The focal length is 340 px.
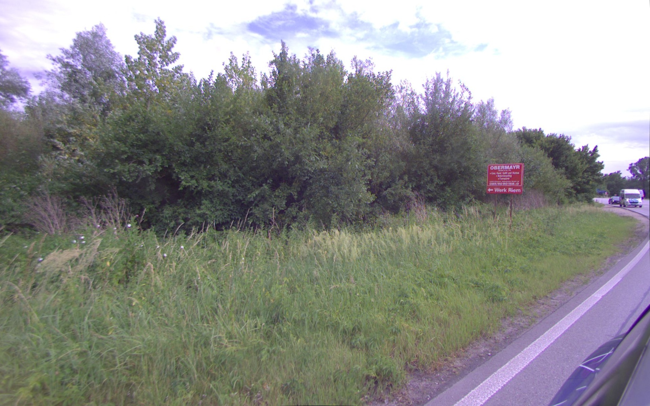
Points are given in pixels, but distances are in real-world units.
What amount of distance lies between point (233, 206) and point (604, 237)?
13.2m

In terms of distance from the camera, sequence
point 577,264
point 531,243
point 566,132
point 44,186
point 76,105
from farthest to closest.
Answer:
point 566,132
point 76,105
point 44,186
point 531,243
point 577,264

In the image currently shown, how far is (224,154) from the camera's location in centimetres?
1188

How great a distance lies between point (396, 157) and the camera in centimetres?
1741

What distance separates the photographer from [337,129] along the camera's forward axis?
535 inches

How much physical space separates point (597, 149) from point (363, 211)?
55072mm

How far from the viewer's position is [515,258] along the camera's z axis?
7598 millimetres

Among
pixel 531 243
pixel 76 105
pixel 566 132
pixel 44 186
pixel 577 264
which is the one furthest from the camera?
pixel 566 132

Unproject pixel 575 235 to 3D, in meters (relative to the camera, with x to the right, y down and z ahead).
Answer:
(8.83, 1.21, 11.63)

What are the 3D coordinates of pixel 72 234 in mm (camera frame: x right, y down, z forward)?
(-5126, 704, 6935)

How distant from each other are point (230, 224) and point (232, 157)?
2.16 m

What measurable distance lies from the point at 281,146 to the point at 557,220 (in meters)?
11.0

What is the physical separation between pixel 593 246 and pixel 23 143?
18304mm

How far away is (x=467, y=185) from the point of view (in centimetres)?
1851

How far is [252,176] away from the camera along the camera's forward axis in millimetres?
11180

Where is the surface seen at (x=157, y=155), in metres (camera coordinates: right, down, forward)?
(-4.65, -1.21, 9.59)

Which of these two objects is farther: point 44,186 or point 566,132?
point 566,132

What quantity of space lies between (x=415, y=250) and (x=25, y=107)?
17905mm

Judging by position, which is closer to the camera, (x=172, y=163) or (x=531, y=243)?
(x=531, y=243)

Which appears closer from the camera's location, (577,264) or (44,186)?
(577,264)

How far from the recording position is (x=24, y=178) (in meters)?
10.4

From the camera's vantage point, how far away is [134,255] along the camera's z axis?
5788 mm

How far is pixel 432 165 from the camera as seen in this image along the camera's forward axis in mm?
17352
